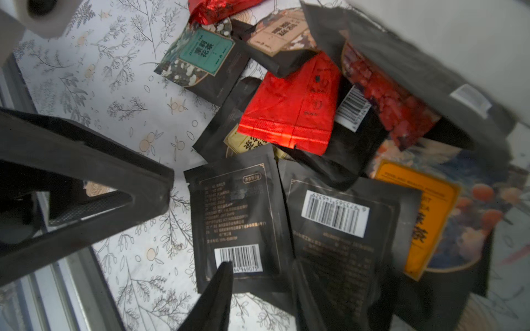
The horizontal offset in the image from the tool tip to the black barcode sachet seen at column 332, row 211 is four centimetres right.
The red-labelled tea bag seen at column 289, row 112 sits eight centimetres from the gripper's fingertips.
